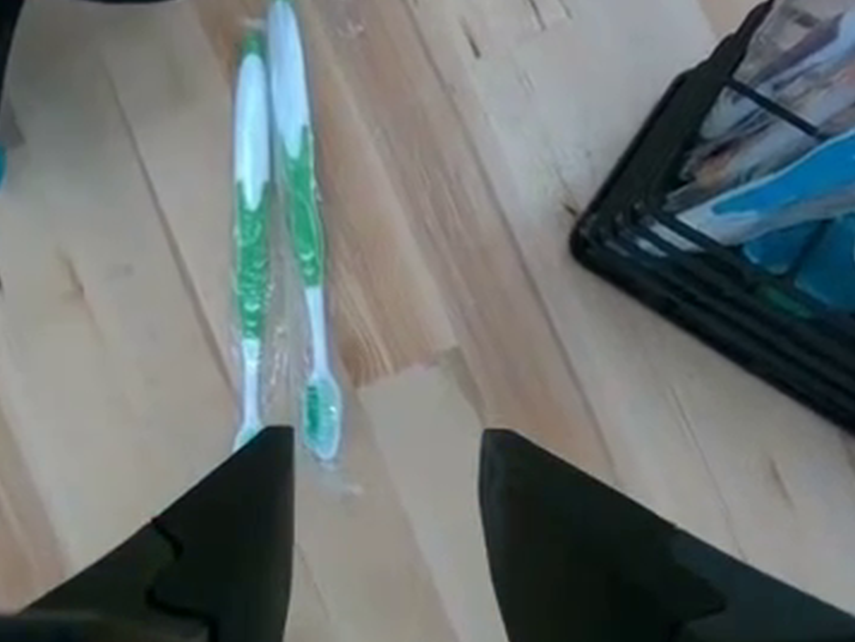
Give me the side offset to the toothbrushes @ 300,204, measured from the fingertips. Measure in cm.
Left 1.6 cm

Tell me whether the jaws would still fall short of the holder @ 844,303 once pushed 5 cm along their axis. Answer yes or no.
Yes

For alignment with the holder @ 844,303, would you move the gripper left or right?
Right

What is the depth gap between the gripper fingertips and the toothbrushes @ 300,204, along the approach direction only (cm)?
19.9 cm

